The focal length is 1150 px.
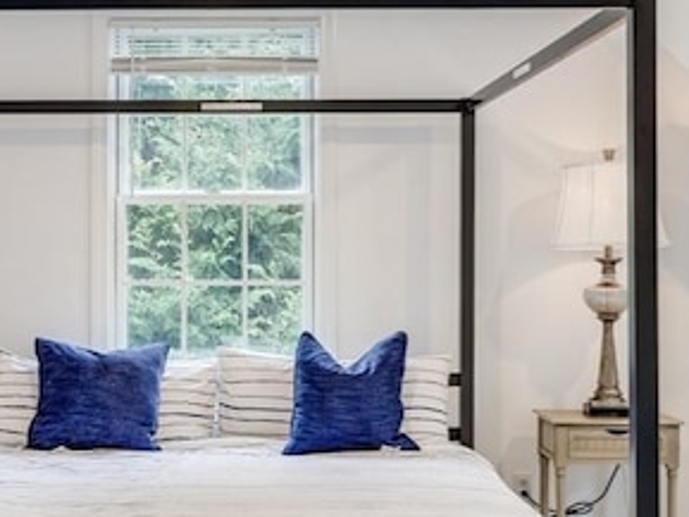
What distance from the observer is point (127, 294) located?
4564mm

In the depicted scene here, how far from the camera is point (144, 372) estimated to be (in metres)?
4.03

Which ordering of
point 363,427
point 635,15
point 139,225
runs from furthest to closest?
point 139,225, point 363,427, point 635,15

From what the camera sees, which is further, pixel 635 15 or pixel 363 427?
pixel 363 427

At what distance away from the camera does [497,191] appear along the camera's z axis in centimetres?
466

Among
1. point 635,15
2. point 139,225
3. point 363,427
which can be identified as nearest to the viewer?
point 635,15

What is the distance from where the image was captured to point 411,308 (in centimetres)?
460

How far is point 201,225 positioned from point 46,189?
636mm

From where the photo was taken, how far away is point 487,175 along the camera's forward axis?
4.66 m

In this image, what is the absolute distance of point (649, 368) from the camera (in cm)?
254

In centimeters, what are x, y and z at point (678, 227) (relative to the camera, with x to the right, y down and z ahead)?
(128, -12, 465)

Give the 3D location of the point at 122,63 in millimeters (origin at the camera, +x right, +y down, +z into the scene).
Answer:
(-880, -778, 4530)

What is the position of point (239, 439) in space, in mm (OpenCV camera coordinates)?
(-374, 645, 4078)

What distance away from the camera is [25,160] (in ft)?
14.7

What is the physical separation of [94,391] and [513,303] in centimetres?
172

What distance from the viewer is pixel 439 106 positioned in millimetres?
4498

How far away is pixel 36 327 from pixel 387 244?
1.42 metres

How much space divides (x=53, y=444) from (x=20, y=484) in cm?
64

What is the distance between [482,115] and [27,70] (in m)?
1.81

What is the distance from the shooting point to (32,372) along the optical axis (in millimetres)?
4086

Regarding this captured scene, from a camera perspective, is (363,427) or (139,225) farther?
(139,225)

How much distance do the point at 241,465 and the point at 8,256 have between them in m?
1.48

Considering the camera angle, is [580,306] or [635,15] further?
[580,306]
